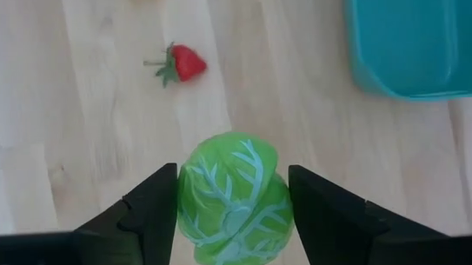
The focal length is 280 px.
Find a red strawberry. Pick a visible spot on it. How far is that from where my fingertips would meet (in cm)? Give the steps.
Where the fingertips would meet: pixel (239, 180), depth ≈ 11.0 cm
Red strawberry: pixel (185, 64), depth ≈ 23.5 cm
Ahead = object depth − fingertip depth = 23.5 − 11.0 = 12.5 cm
Right of the fingertips ≈ -3.3 cm
Down from the fingertips ≈ -7.5 cm
Distance = √(ahead² + right² + down²) = √(12.5² + (-3.3)² + (-7.5)²) = 14.9 cm
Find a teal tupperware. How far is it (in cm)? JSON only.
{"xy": [418, 11], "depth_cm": 23.6}
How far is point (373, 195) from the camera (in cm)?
24.7
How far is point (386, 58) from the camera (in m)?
0.241
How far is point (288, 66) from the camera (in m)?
0.252
